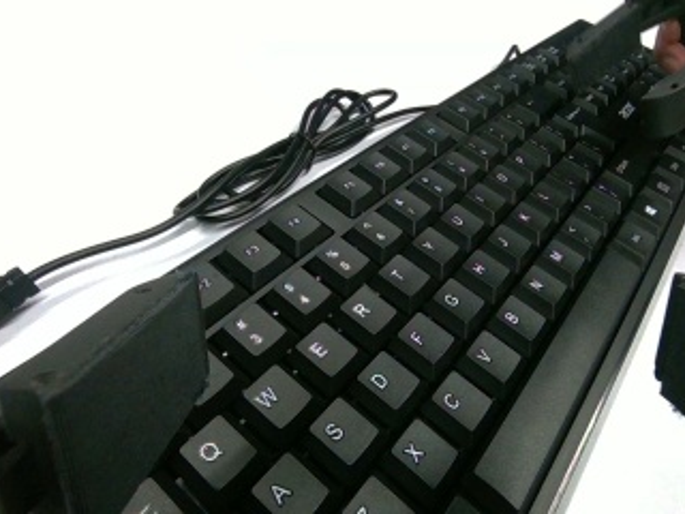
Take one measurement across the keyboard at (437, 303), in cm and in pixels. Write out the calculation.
Physical span ≈ 13.2 cm
Edges: (252, 221), (612, 380)
Span in the image = √((612 - 252)² + (380 - 221)²) = 394 px
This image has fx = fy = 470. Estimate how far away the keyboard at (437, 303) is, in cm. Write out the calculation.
Depth = focal length × physical span / span in the image = 470 × 13.2 / 394 = 15.7 cm
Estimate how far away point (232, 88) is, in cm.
24.8
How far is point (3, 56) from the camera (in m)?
0.23
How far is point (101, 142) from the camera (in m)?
0.20
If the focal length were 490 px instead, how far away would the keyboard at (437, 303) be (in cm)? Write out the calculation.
Depth = focal length × physical span / span in the image = 490 × 13.2 / 394 = 16.4 cm
